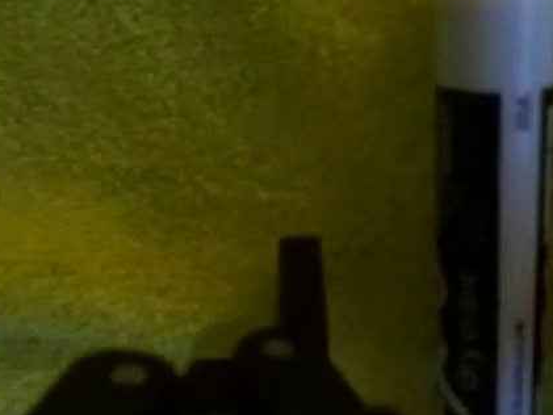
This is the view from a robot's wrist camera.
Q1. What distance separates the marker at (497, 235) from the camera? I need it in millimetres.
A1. About 141 millimeters.

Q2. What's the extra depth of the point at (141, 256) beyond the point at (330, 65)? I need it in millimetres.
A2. Approximately 25 millimeters.

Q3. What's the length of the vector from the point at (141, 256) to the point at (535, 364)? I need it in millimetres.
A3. roughly 75 millimeters

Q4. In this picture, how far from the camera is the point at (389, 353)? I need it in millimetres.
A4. 172 millimeters from the camera.

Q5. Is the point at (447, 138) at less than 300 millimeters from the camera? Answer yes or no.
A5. yes

